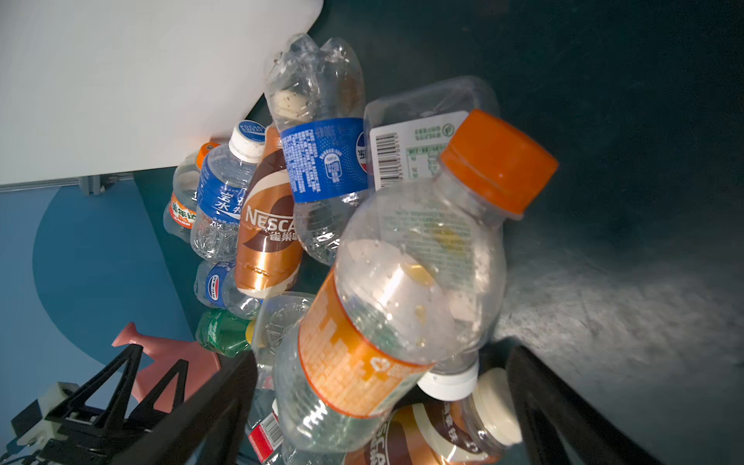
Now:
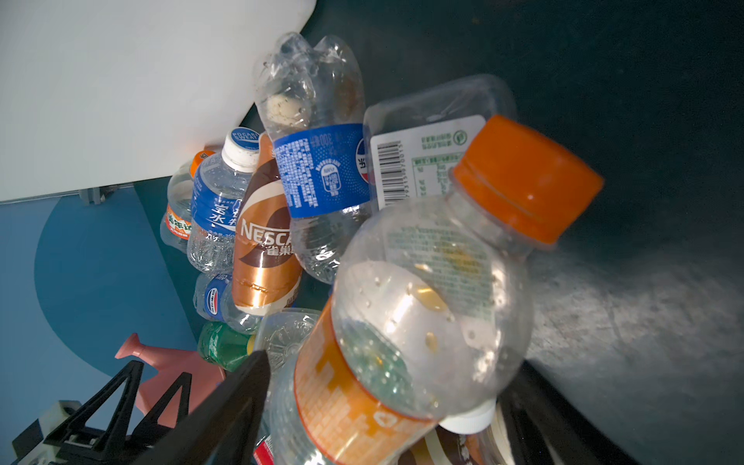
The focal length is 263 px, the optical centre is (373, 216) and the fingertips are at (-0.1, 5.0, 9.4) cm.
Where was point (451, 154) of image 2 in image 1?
[440, 145]
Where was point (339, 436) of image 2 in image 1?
[339, 384]
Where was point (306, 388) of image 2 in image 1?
[310, 346]
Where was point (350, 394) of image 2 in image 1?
[350, 343]
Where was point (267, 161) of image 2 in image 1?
[273, 151]
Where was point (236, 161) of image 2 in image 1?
[242, 152]
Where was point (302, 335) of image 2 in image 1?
[299, 317]
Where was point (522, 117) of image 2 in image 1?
[503, 114]
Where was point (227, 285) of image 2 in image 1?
[228, 272]
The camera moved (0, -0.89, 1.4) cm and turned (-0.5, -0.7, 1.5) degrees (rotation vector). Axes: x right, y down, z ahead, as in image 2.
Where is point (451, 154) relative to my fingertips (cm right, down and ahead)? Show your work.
Same point in image 1: (440, 145)
Lens distortion: small
With the camera's turn undone = (440, 145) rotated by (0.5, 0.7, -1.5) degrees = (442, 141)
Disparity in y = 141 - 154 = -13 px
Pixels from centre = 141 - 216 = -75 px
Depth = (focal length * move down - pixels from centre * move ahead) / disparity = (263 * (-0.89) - (-75) * 1.4) / (-13) = (-234.07 - (-105)) / (-13) = -129.07 / (-13) = 9.9 cm
Right of the camera = (x - centre x) * depth / focal length = (451 - 373) * 9.9 / 263 = 2.9 cm
Down from the camera = (y - centre y) * depth / focal length = (154 - 216) * 9.9 / 263 = -2.3 cm
From the fingertips = (right, down, depth) - fingertips = (2.9, -2.3, 9.9) - (-0.1, 5.0, 9.4) = (3.0, -7.3, 0.5) cm
Between the fingers? no
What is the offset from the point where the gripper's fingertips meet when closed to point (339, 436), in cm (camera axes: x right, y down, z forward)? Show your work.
Same point in image 1: (339, 384)
Lens distortion: small
With the camera's turn undone = (339, 384) rotated by (0.5, 0.7, -1.5) degrees = (347, 381)
Disparity in y = 381 - 436 = -55 px
Pixels from centre = 381 - 216 = 165 px
Depth = (focal length * move down - pixels from centre * move ahead) / disparity = (263 * (-0.89) - 165 * 1.4) / (-55) = (-234.07 - 231) / (-55) = -465.07 / (-55) = 8.5 cm
Right of the camera ~ -1.1 cm
Down from the camera ~ 6.7 cm
From the fingertips = (right, down, depth) - fingertips = (-1.1, 6.7, 8.5) - (-0.1, 5.0, 9.4) = (-1.0, 1.7, -0.9) cm
Between the fingers? yes
